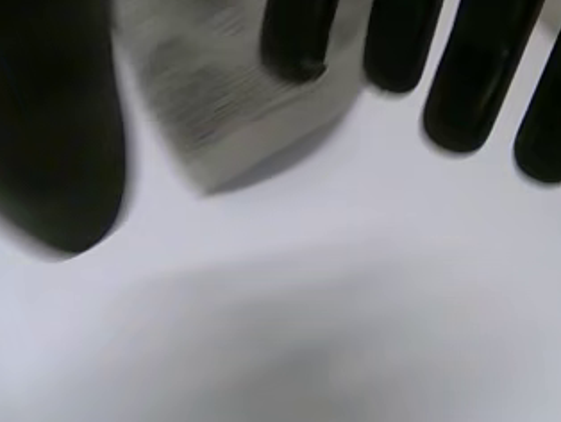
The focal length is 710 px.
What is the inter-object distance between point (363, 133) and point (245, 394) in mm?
184

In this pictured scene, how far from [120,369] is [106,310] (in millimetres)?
22

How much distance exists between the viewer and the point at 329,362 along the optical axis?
0.894 feet

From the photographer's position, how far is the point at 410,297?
31.6cm

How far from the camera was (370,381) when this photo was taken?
0.275 meters

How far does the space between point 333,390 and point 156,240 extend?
8.7 cm

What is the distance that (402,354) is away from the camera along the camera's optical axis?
29.3 cm

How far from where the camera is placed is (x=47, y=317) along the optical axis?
0.763 feet

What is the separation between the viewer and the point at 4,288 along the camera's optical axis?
0.234 metres

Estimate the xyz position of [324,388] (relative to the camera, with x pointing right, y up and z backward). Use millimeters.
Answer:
(17, -66, -263)

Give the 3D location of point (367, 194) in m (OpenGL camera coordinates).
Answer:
(0.044, 0.009, -0.351)

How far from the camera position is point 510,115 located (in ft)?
1.576

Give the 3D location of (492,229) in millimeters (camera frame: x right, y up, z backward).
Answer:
(115, -10, -378)

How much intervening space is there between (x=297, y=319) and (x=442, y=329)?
0.075m

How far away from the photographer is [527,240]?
15.19 inches

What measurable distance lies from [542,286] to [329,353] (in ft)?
0.485

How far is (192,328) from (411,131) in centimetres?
20.9

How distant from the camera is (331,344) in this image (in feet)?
0.912
